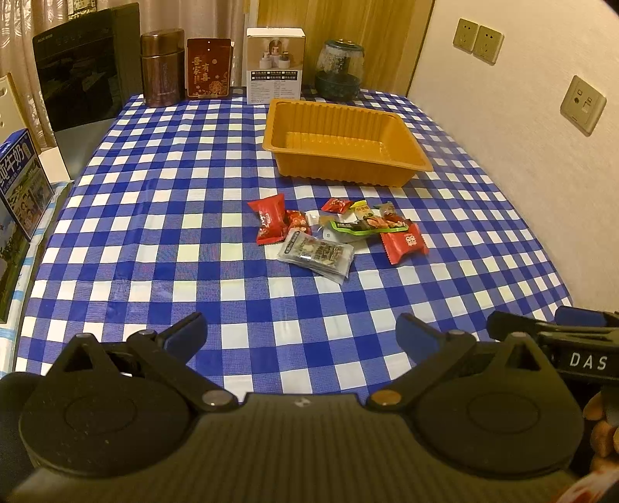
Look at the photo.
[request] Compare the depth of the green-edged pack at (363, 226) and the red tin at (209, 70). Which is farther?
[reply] red tin
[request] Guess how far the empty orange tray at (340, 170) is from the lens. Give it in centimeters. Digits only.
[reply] 44.1
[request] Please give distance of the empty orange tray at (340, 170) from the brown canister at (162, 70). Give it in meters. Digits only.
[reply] 0.491
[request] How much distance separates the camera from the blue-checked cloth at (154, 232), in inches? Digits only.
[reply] 13.8
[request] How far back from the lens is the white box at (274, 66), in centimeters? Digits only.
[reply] 57.7
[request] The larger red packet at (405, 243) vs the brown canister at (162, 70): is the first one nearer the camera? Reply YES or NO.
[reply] YES
